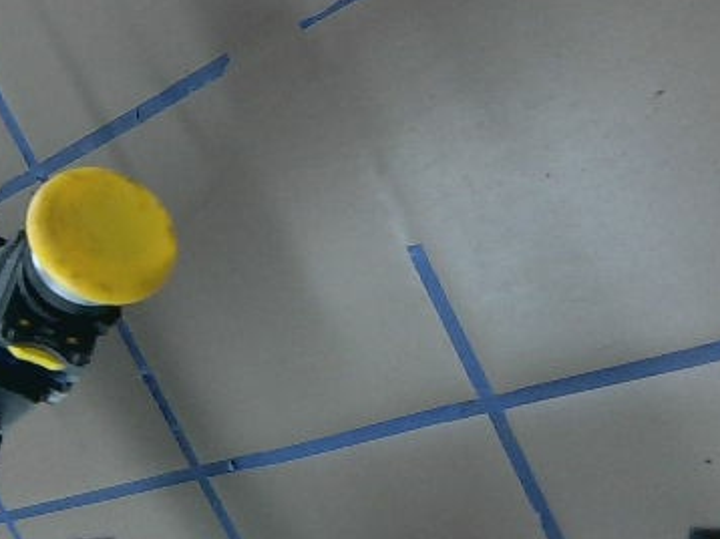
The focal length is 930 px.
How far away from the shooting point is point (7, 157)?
0.633m

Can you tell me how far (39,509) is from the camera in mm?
769

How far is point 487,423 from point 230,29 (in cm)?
26.8

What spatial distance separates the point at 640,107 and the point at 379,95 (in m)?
0.134

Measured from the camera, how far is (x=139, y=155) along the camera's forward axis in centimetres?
58.1

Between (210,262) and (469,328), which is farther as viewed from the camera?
(210,262)

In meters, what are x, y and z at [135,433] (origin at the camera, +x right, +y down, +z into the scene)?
(-0.163, 0.119, 0.681)

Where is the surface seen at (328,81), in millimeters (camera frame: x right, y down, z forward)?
(-17, -102, 503)

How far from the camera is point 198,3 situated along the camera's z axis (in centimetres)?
52.0

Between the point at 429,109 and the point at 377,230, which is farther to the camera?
the point at 377,230

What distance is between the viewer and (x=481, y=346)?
20.74 inches

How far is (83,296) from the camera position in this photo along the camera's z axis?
13.30 inches

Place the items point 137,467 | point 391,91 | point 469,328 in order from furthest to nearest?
point 137,467 > point 469,328 > point 391,91

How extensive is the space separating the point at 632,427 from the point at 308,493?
22.6cm

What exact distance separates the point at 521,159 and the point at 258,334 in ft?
0.700

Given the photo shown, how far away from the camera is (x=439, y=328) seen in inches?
21.07

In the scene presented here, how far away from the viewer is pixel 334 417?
1.949 ft

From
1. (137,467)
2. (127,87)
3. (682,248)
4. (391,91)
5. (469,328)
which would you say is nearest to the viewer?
(682,248)

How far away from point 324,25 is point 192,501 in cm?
36.9

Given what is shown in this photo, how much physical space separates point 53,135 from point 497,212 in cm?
30.3

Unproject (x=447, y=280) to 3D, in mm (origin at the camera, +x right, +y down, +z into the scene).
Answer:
(48, 6, 520)

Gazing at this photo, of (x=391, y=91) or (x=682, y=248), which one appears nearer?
(x=682, y=248)

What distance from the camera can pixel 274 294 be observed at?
1.894ft
